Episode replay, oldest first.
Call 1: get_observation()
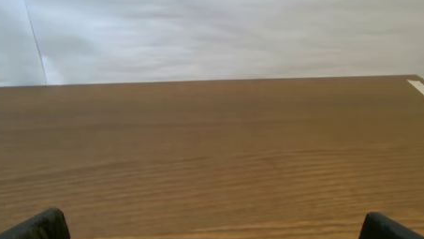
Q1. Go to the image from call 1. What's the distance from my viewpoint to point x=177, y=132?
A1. Point x=177, y=132 has a depth from the camera of 47.6 cm.

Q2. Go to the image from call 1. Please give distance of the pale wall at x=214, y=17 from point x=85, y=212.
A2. The direct distance between the pale wall at x=214, y=17 and point x=85, y=212 works out to 41.5 cm.

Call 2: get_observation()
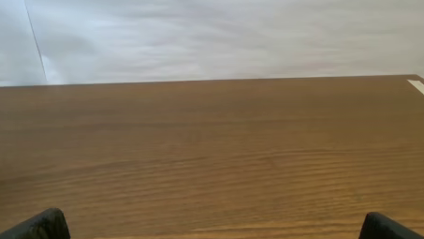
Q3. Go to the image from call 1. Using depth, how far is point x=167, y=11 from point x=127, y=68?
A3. The Euclidean distance from point x=167, y=11 to point x=127, y=68 measures 13.6 cm.

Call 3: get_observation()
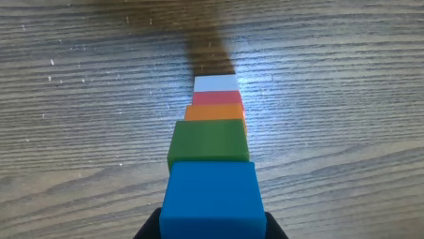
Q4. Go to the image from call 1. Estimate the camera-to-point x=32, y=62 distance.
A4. The distance between the lens and point x=32, y=62 is 58.4 cm.

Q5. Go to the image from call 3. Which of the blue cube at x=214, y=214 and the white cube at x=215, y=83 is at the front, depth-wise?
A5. Weighing the blue cube at x=214, y=214 against the white cube at x=215, y=83 for camera distance, the nearer is the blue cube.

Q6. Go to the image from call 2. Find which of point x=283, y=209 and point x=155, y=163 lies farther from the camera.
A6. Between point x=283, y=209 and point x=155, y=163, the more distant from the lens is point x=155, y=163.

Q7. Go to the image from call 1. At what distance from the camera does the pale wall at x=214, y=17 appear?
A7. The pale wall at x=214, y=17 sits 58.5 cm from the camera.

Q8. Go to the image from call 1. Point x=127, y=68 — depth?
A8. Seen from the camera, point x=127, y=68 lies at a depth of 61.3 cm.

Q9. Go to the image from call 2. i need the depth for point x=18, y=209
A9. The z-distance from the camera to point x=18, y=209 is 33.1 cm.

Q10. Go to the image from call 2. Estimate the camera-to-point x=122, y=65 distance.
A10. The distance between the lens and point x=122, y=65 is 60.9 cm.

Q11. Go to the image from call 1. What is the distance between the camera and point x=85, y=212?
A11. Measured from the camera, point x=85, y=212 is 32.9 cm away.

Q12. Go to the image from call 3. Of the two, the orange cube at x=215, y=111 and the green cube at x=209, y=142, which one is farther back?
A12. For the orange cube at x=215, y=111 versus the green cube at x=209, y=142, the deeper object is the orange cube.

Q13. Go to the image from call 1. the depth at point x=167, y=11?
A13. Along the camera's viewing axis, point x=167, y=11 is 56.9 cm out.

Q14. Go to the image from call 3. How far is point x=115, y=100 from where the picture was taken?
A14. Point x=115, y=100 has a depth from the camera of 19.8 cm.

